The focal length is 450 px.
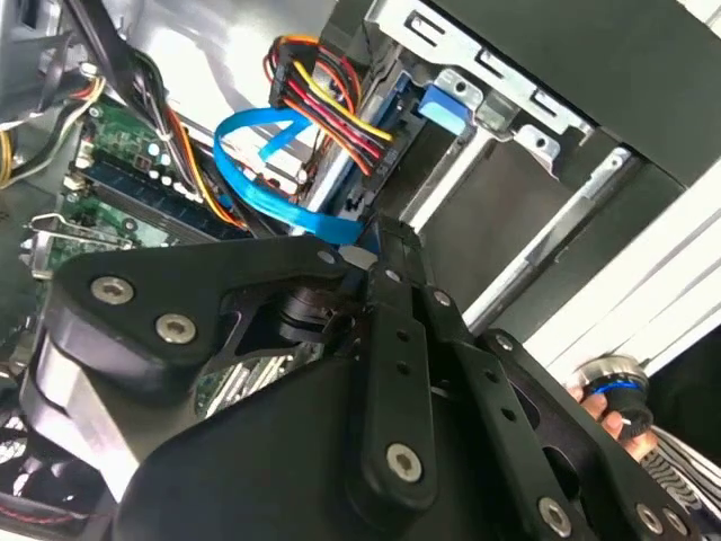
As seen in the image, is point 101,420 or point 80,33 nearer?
point 101,420

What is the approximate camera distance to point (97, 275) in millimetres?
75

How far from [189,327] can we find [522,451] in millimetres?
62

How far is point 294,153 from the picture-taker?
320 millimetres

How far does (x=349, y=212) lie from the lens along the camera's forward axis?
0.182 m

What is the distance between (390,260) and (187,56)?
24.3cm

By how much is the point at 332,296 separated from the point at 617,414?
38.8 cm

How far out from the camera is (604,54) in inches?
5.11

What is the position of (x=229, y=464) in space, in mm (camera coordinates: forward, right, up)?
(62, -18, -28)

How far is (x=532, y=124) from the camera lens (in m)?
0.156

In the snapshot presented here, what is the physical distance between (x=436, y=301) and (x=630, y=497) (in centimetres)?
6.2

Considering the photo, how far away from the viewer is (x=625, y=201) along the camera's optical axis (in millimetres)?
154

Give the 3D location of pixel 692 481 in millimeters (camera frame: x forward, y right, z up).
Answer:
(541, 409, -263)

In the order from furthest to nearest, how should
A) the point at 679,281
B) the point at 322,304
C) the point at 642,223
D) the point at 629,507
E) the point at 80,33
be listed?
the point at 679,281, the point at 80,33, the point at 642,223, the point at 322,304, the point at 629,507

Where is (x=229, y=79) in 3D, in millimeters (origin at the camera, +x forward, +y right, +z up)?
(301, -88, 127)

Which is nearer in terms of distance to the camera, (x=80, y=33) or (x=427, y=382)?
(x=427, y=382)

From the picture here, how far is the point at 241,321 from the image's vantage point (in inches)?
3.93

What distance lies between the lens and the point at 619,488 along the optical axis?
0.086 meters

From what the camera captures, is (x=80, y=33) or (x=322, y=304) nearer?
(x=322, y=304)

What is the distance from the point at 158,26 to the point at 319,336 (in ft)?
0.887

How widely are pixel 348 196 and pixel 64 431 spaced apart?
128mm

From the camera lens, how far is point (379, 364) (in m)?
0.082

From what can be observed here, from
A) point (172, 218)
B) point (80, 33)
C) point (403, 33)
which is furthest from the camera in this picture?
point (172, 218)
